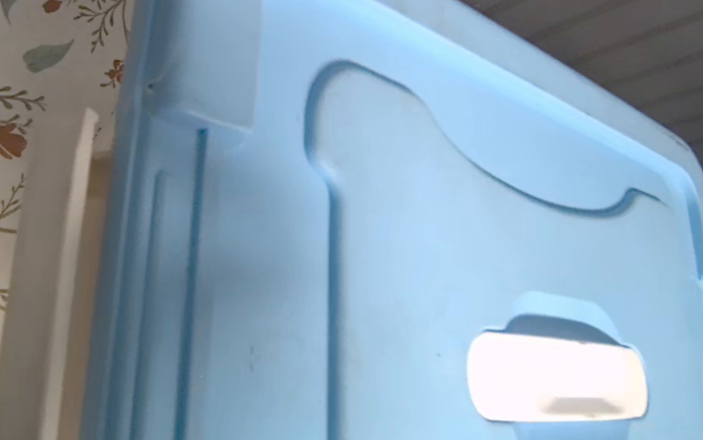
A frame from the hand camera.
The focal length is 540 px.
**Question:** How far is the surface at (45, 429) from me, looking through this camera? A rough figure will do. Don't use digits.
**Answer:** nine centimetres

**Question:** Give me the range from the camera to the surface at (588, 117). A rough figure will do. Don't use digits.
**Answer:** twenty-six centimetres

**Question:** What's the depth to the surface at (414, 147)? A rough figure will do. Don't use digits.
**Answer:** nineteen centimetres

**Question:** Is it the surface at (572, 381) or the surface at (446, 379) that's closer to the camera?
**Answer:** the surface at (446, 379)

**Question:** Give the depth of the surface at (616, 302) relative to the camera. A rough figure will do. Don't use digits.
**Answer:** twenty-five centimetres

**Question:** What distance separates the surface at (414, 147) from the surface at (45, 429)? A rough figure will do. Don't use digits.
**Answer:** fourteen centimetres

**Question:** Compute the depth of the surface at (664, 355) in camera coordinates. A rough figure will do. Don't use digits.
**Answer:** twenty-seven centimetres

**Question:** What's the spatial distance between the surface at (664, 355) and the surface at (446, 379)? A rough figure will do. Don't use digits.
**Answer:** thirteen centimetres

